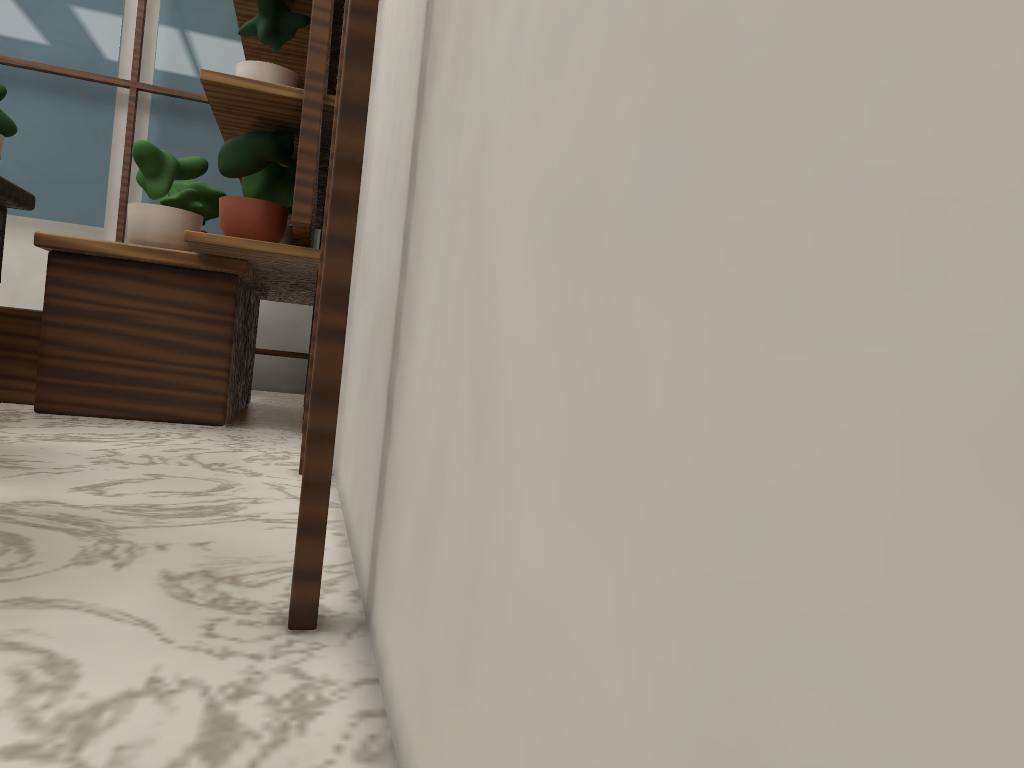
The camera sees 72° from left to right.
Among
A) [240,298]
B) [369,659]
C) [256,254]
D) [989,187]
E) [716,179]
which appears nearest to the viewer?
[989,187]

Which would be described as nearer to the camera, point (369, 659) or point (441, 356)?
point (441, 356)

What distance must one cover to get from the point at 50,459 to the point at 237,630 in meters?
1.126

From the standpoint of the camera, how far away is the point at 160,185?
8.502ft

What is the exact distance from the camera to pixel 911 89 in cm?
11.9

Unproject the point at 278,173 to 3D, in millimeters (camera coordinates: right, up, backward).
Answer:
(-944, 851, -2862)

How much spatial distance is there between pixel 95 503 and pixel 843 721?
4.441 feet

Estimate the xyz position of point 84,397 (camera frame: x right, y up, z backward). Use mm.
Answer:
(-1449, -46, -2398)

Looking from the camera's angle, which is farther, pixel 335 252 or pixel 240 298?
pixel 240 298

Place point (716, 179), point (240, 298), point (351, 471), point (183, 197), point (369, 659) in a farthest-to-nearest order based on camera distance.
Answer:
1. point (183, 197)
2. point (240, 298)
3. point (351, 471)
4. point (369, 659)
5. point (716, 179)

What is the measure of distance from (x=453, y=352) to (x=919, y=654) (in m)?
0.381

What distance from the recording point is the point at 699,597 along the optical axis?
16.5 cm

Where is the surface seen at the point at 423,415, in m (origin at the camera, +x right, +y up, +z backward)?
(-0.070, -0.025, -0.561)

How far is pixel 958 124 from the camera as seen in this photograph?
0.109 metres

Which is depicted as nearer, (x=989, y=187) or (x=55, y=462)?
(x=989, y=187)

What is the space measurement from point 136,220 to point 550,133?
267.7cm

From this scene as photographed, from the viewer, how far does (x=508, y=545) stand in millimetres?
312

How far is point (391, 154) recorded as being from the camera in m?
1.060

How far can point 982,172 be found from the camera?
4.11 inches

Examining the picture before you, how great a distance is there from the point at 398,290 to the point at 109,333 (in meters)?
2.030

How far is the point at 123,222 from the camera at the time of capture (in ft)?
14.728

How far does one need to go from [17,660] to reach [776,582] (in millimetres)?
718

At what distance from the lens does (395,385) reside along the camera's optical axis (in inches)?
29.53
